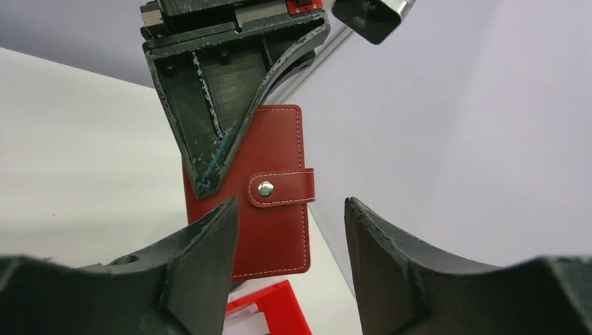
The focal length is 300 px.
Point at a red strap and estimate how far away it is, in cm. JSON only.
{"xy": [292, 183], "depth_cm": 18.1}
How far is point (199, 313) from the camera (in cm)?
8.6
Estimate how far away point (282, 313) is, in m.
0.496
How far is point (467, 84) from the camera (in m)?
0.659
